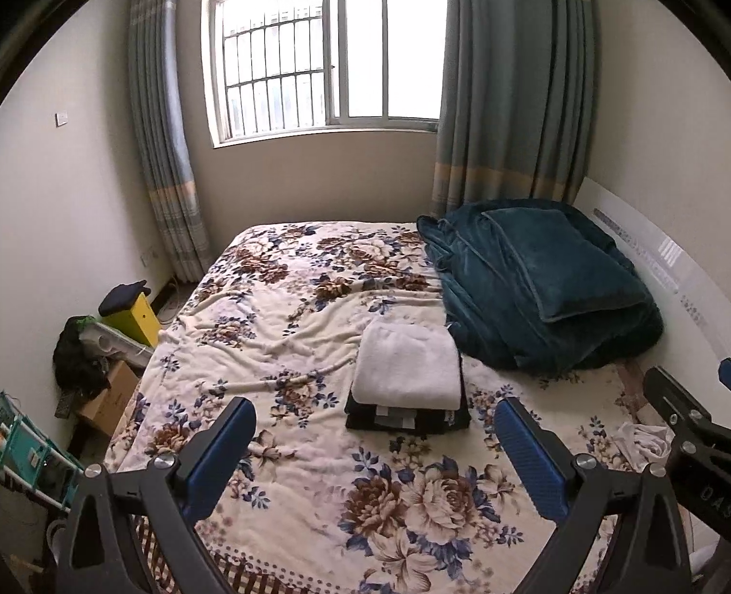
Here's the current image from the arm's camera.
which one closer to camera, the floral bedspread at column 285, row 323 or the folded white garment at column 407, row 366? Tell me briefly.
The folded white garment, I think.
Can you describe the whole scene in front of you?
You are facing a bed with a floral cover, with a white folded cloth on top of dark folded fabric near the middle and a heap of teal bedding at the right. Behind the bed is a window with grey curtains on both sides. Various items, including a yellow box and a cardboard box, are on the left side of the room.
Roughly how far is the yellow box at column 136, row 316 from the folded white garment at column 407, row 366 in the actual scene in millimeters? Tell me briefly.
That's roughly 1474 mm.
Does the gap between the lens and the spot at pixel column 484, row 168 exceed 590 mm?
yes
Along the viewing direction, how far away is the folded teal blanket at column 544, row 284 in millimeters? Tell me briefly.
The depth is 732 mm.
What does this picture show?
A bed with a patterned cover and folded fabric items on it, seen from above a two-fingered gripper in a bedroom.
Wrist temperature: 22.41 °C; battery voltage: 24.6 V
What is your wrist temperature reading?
22.41 °C
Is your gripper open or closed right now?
It is open.
